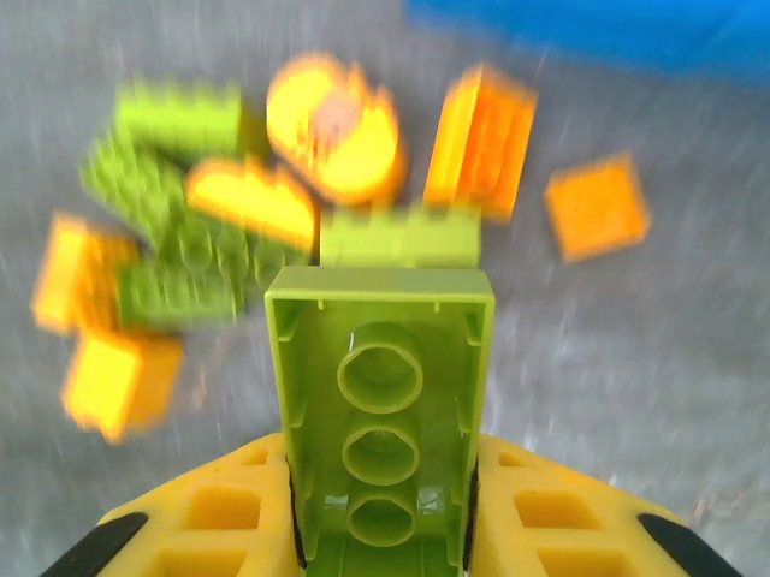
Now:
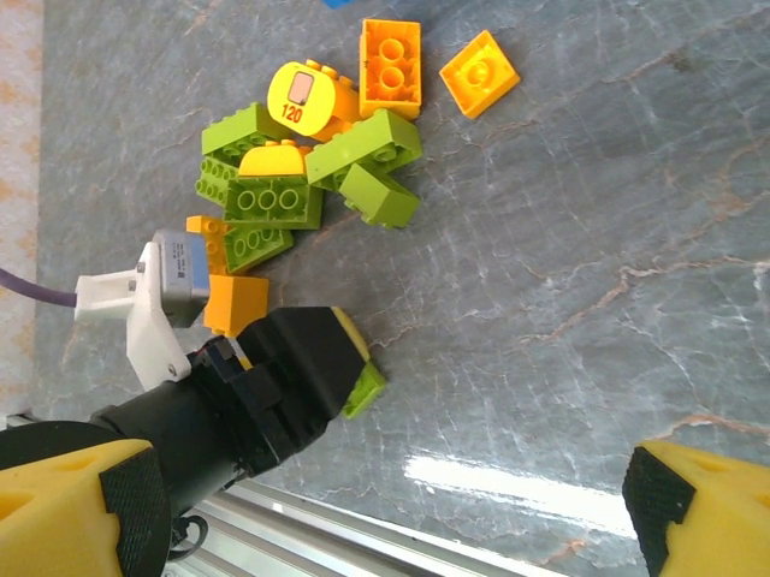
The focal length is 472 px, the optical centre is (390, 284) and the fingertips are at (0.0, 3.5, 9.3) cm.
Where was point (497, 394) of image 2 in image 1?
out of view
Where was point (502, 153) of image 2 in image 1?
[590, 313]
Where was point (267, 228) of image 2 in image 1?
[207, 283]
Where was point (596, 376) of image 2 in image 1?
out of view
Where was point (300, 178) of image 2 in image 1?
[296, 242]
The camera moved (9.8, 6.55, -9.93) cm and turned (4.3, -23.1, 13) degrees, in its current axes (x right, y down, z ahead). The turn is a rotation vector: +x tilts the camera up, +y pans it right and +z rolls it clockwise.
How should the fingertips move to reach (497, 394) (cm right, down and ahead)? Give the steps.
In image 1: out of view, so can't triangulate
Depth by eye ≈ 24.2 cm
Right of the camera = (x - centre x) * depth / focal length = (497 - 390) * 24.2 / 472 = 5.5 cm
Down from the camera = (y - centre y) * depth / focal length = (394 - 284) * 24.2 / 472 = 5.6 cm
From the fingertips = (right, down, depth) - fingertips = (5.5, 5.6, 24.2) - (0.0, 3.5, 9.3) = (5.5, 2.1, 14.9) cm
Between the fingers? no
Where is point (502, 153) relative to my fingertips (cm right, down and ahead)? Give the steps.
In image 1: (590, 313)
Lens distortion: small
Corrected for the turn = (590, 313) rotated by (-4.3, 23.1, -13) degrees = (887, 277)
Shift in x = 887 - 502 = 385 px
Pixels from centre = 887 - 390 = 497 px
Depth = (focal length * move right - pixels from centre * move ahead) / shift = (472 * 9.8 - 497 * (-9.93)) / 385 = (4625.6 - (-4935.21)) / 385 = 9560.81 / 385 = 24.8 cm
Right of the camera = (x - centre x) * depth / focal length = (502 - 390) * 24.8 / 472 = 5.9 cm
Down from the camera = (y - centre y) * depth / focal length = (153 - 284) * 24.8 / 472 = -6.9 cm
From the fingertips = (right, down, depth) - fingertips = (5.9, -6.9, 24.8) - (0.0, 3.5, 9.3) = (5.9, -10.4, 15.5) cm
Between the fingers? no
